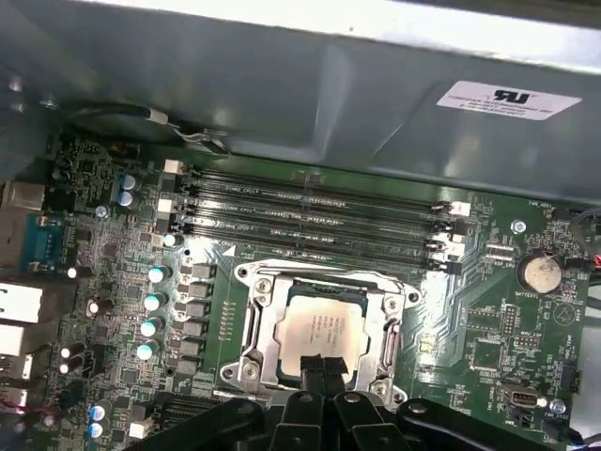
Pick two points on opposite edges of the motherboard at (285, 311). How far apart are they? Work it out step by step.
True size ≈ 28.4 cm
Edges: (75, 292), (581, 339)
Size in pixels = sqrt((581 - 75)^2 + (339 - 292)^2) = 508 px
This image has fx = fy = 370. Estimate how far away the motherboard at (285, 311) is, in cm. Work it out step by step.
Distance = focal length * true size / size in pixels = 370 * 28.4 / 508 = 20.7 cm
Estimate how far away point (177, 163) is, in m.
0.19
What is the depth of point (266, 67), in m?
0.10
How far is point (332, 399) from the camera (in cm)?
12.0
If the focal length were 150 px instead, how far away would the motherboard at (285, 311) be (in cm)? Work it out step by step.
Distance = focal length * true size / size in pixels = 150 * 28.4 / 508 = 8.4 cm
